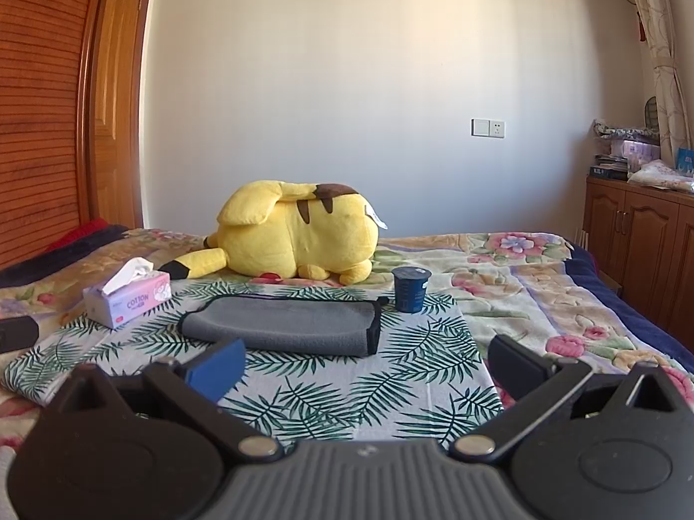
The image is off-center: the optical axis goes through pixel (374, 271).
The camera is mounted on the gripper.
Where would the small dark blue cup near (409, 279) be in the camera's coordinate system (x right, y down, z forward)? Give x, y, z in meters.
(0.066, 0.044, 0.608)
